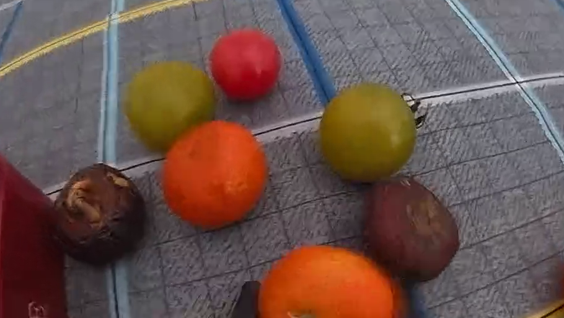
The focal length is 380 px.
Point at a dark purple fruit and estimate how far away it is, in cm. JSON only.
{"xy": [412, 233], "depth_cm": 11.3}
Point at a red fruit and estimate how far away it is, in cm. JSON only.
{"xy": [243, 57], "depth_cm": 14.6}
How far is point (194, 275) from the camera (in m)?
0.129
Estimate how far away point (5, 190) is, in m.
0.097
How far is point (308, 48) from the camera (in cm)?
18.1
